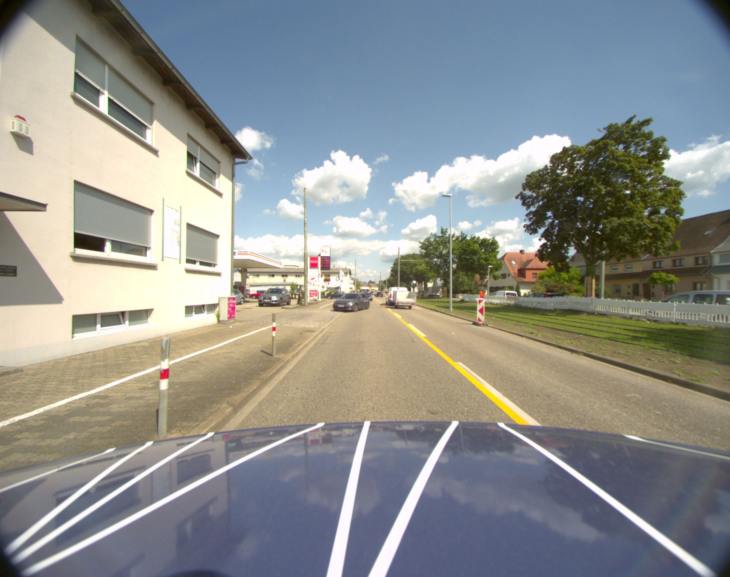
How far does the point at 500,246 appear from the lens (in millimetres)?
35552

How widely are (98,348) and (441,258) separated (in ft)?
168

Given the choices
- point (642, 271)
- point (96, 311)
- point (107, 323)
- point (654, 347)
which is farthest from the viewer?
point (642, 271)

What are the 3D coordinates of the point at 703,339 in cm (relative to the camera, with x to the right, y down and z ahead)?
(1197, 182, 904)

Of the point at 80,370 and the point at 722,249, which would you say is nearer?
the point at 80,370

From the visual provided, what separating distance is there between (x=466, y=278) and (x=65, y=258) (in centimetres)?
6756

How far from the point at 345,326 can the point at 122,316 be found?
7.66 metres

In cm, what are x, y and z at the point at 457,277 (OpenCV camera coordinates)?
(2388, -288, 6649)

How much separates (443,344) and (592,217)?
19.1 metres

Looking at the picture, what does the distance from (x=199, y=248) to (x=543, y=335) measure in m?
12.9

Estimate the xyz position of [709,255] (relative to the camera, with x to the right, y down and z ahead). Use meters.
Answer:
(33.54, -3.19, 24.99)

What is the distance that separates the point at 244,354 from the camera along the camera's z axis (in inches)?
257

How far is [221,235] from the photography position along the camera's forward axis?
10712 millimetres

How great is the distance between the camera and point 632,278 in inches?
1266

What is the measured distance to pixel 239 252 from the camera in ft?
77.5

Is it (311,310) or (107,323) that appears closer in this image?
(107,323)

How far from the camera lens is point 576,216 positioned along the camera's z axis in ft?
61.4

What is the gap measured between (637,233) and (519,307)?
10.7 meters

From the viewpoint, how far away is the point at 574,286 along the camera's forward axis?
37.6m

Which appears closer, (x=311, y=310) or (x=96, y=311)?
(x=96, y=311)

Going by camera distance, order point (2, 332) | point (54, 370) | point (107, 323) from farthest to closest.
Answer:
point (107, 323)
point (54, 370)
point (2, 332)

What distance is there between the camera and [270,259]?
1128 inches

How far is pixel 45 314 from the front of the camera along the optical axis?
4.90m
